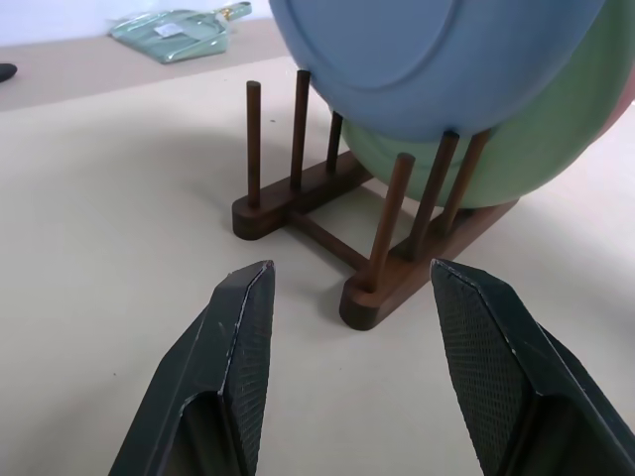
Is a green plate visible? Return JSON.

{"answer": true}

